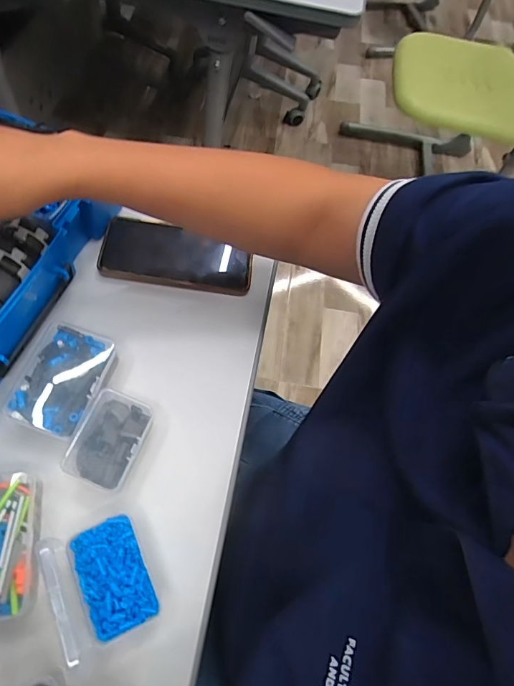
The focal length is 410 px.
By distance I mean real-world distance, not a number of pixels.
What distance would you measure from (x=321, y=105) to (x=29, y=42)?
3.055ft

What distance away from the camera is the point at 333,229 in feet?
1.089

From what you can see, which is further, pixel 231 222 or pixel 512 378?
pixel 231 222

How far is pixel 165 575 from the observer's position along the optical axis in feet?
1.007

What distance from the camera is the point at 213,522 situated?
1.104 ft

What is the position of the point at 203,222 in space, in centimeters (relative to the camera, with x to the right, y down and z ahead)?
(-4.7, -10.1, 33.6)

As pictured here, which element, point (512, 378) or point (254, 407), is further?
point (254, 407)

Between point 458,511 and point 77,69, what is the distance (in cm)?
150.7

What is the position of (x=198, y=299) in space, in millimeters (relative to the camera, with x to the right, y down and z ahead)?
(-65, -46, 421)

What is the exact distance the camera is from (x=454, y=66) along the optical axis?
3.468 ft

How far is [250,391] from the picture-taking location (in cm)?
39.7

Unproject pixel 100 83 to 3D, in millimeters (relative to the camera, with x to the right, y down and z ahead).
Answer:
(-512, -836, 1239)

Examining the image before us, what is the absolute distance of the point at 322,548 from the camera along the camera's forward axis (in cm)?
26.8

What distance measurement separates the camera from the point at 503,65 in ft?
3.562

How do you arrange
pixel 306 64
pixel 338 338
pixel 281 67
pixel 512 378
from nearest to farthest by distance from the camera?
1. pixel 512 378
2. pixel 338 338
3. pixel 281 67
4. pixel 306 64

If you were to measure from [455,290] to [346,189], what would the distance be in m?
0.125

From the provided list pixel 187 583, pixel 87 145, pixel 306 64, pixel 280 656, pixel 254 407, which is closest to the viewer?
pixel 280 656

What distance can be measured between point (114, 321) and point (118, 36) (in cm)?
156.7

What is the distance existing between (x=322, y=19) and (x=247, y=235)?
58.4 centimetres

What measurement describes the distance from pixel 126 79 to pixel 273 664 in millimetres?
1535

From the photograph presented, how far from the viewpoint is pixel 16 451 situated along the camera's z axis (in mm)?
317

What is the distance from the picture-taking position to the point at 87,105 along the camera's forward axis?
1289 millimetres

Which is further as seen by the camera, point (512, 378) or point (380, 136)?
point (380, 136)
